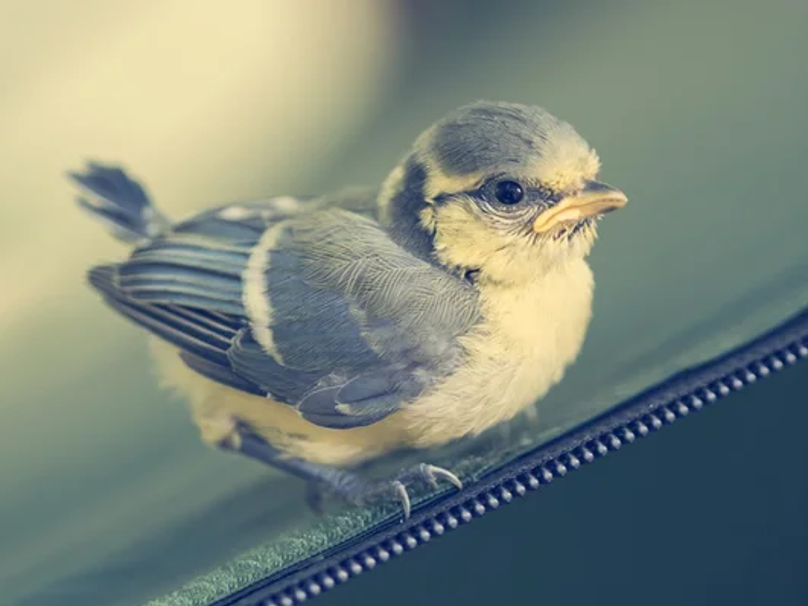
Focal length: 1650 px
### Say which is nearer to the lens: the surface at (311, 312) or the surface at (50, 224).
the surface at (311, 312)

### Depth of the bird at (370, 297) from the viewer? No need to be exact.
0.18m

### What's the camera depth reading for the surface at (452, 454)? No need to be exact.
0.18m

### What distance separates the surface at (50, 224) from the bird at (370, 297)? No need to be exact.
0.06m

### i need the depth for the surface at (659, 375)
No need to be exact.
0.18m

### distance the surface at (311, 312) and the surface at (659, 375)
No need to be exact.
0.04m

